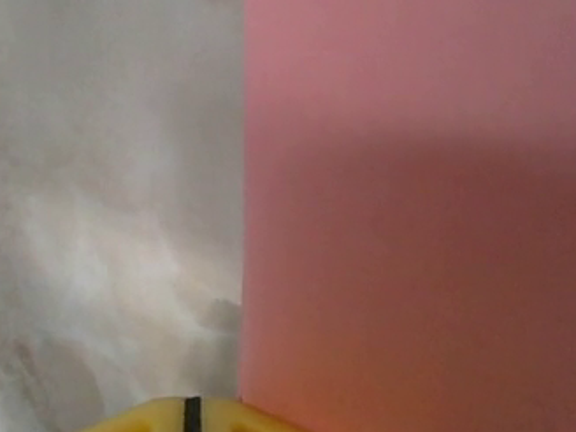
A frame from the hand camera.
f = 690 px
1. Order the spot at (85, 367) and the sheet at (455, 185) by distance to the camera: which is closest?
sheet at (455, 185)
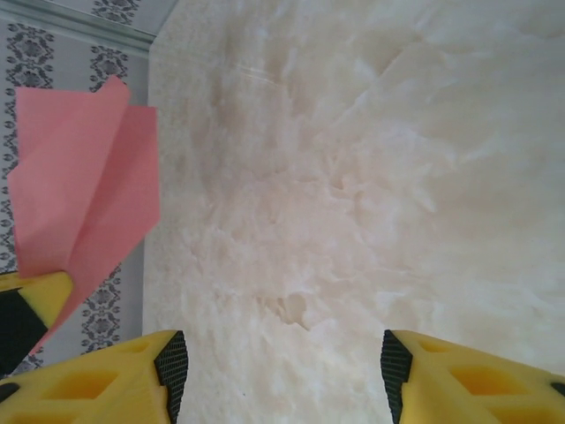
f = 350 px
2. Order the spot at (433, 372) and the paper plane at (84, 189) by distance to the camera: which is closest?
spot at (433, 372)
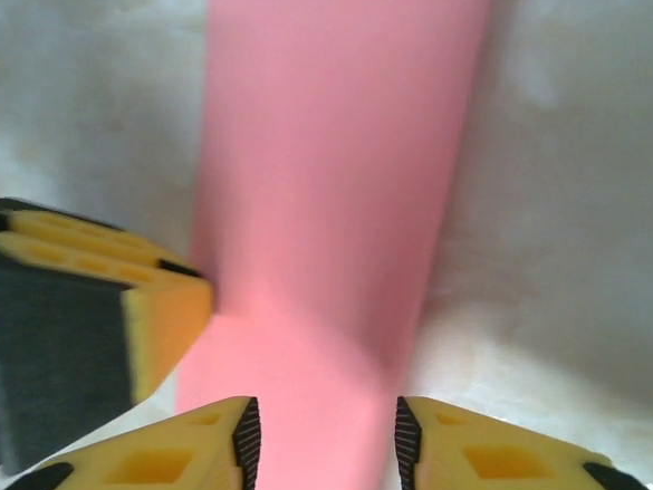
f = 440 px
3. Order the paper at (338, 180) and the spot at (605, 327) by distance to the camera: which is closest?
spot at (605, 327)
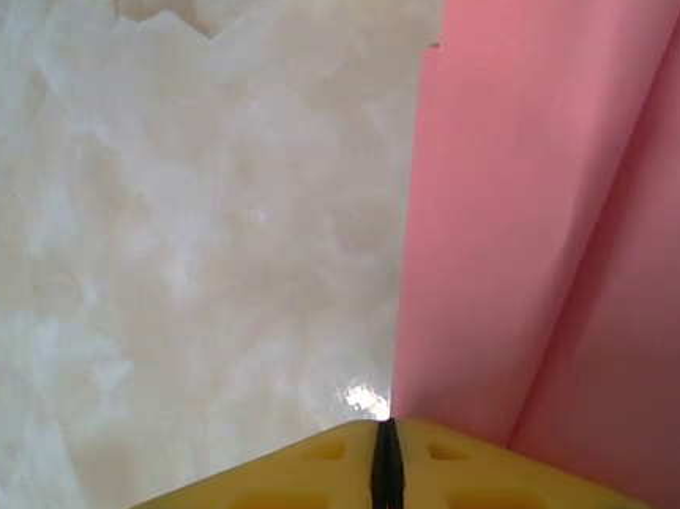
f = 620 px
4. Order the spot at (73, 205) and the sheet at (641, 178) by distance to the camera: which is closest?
sheet at (641, 178)
